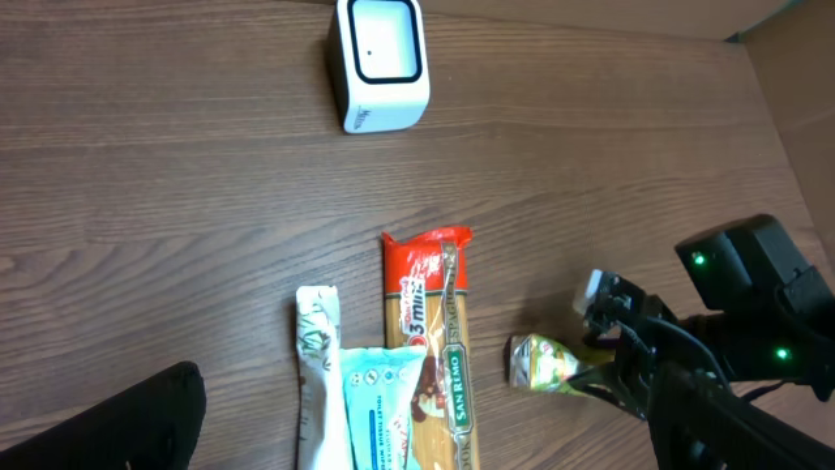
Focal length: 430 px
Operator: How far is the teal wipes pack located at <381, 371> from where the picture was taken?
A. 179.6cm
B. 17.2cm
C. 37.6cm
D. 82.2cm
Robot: C
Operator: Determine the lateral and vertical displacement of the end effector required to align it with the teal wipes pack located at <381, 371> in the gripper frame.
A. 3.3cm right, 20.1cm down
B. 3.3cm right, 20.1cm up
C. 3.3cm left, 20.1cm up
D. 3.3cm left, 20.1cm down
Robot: D
